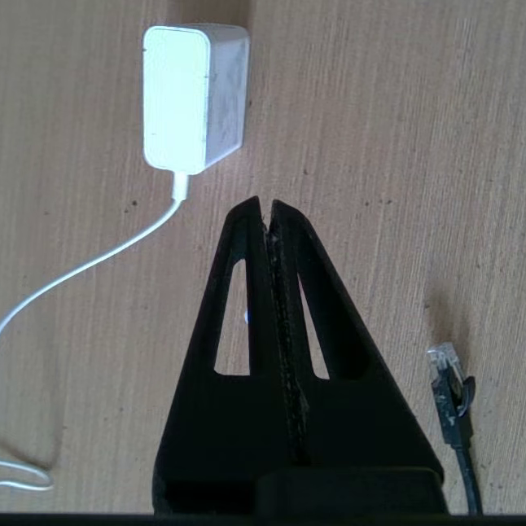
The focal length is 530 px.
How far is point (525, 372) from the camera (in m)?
0.213
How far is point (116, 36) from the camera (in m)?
0.269
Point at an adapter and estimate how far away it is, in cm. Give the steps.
Location: (193, 99)
Opposite edges: (196, 24), (196, 173)
Apparent size = 173 - 24 = 149 px
Actual size ~ 5.6 cm
Distance = focal length * actual size / apparent size = 530 * 5.6 / 149 = 19.9 cm
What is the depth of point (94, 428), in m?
0.292
